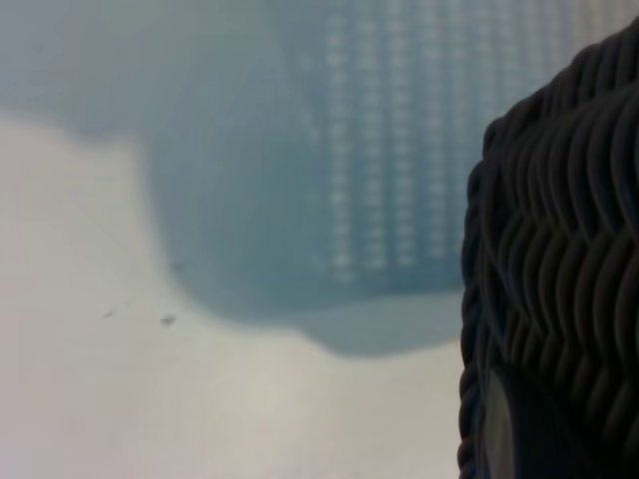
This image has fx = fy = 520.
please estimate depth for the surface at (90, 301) about 189 millimetres
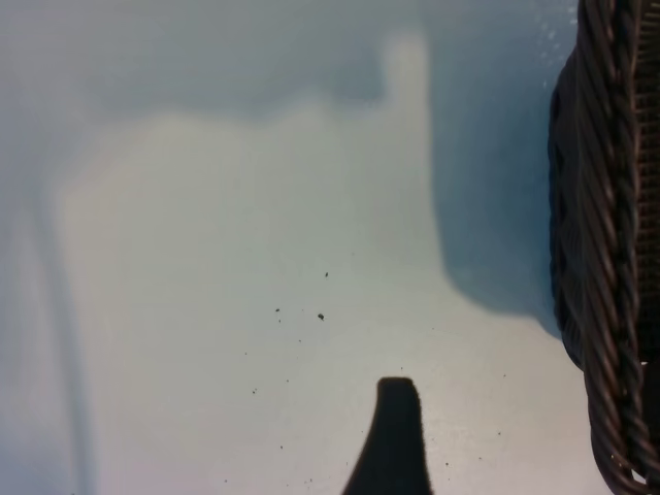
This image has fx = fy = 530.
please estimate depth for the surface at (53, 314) about 244 millimetres
